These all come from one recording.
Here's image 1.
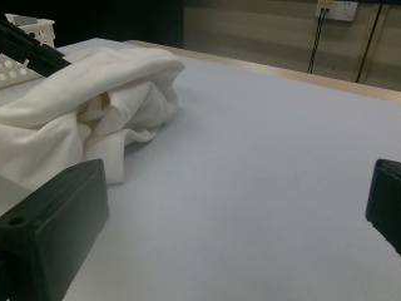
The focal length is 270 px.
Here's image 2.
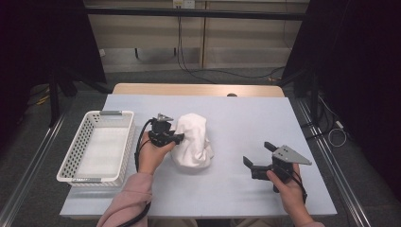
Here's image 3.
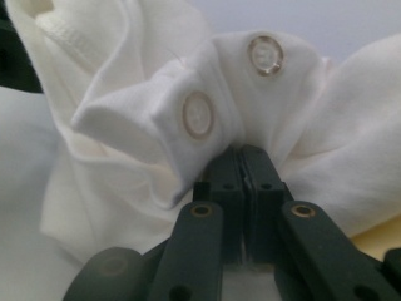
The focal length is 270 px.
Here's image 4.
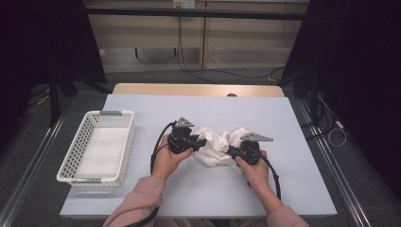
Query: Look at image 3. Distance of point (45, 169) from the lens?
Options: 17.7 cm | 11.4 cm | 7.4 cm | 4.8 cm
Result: 17.7 cm
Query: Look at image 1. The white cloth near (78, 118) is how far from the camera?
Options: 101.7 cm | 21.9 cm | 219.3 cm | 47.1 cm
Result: 21.9 cm
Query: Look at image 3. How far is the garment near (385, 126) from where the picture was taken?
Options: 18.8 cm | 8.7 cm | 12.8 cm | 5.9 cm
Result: 8.7 cm
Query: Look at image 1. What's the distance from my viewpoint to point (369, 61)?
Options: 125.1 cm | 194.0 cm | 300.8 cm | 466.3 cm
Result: 125.1 cm
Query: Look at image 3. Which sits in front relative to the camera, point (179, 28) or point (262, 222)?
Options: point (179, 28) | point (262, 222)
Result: point (262, 222)
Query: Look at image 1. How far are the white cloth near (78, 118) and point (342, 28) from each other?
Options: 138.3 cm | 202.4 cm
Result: 138.3 cm
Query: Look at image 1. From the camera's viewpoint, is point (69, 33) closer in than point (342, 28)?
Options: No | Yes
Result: Yes
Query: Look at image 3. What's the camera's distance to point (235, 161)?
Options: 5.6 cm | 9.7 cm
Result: 9.7 cm
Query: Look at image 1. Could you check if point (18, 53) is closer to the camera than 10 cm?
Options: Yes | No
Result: No
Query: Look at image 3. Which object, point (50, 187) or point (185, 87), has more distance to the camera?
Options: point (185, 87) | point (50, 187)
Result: point (50, 187)
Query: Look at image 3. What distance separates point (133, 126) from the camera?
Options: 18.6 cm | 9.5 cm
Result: 9.5 cm
